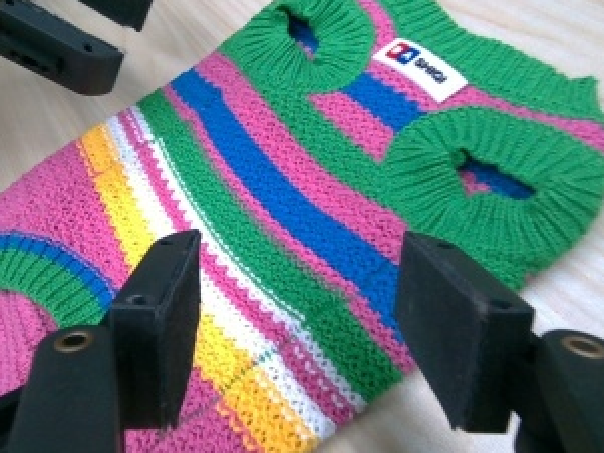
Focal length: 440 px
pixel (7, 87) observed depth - 24 cm
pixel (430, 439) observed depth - 12 cm
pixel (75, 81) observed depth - 16 cm
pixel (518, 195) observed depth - 15 cm
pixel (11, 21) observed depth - 14 cm
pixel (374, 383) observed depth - 13 cm
